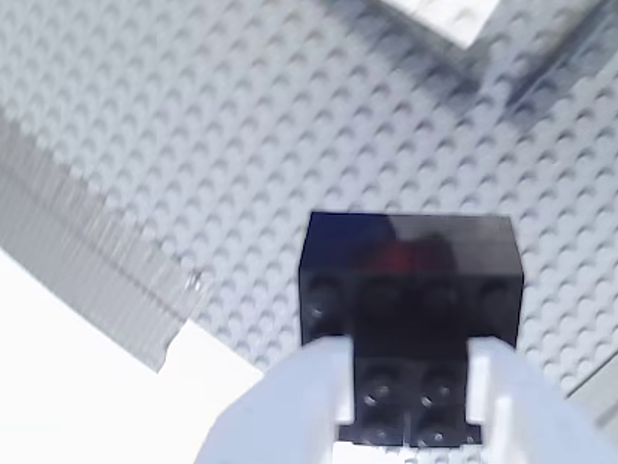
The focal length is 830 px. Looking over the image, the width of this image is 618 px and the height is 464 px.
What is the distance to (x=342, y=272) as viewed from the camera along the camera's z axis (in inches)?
4.68

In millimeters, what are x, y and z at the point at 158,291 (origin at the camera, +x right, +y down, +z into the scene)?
(-52, 21, 275)

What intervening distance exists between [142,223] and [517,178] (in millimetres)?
120

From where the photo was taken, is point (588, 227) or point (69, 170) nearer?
point (588, 227)

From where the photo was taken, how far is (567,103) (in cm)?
21.0

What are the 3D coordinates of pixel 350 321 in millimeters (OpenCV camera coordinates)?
(6, 13, 123)

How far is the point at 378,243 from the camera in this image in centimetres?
12.5

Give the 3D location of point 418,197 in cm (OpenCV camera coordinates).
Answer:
(3.2, -1.0, 23.8)

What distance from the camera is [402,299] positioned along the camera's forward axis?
0.393ft

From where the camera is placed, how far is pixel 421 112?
22.4cm

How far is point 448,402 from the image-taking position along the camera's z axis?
11.8cm

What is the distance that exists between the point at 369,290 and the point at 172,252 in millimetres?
155

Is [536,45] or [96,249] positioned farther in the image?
[96,249]

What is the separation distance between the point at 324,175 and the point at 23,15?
0.368ft

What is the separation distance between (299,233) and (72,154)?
0.262 feet

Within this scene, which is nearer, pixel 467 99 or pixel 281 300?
pixel 467 99

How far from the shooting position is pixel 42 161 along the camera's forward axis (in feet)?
0.858

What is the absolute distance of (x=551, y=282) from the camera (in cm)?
24.0

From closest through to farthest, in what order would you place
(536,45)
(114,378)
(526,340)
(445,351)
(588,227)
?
(445,351) → (536,45) → (588,227) → (526,340) → (114,378)

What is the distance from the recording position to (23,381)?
31.7cm

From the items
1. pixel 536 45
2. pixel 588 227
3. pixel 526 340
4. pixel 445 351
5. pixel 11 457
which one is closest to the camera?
pixel 445 351

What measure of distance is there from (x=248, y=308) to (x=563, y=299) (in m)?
0.102

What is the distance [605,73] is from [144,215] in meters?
0.149
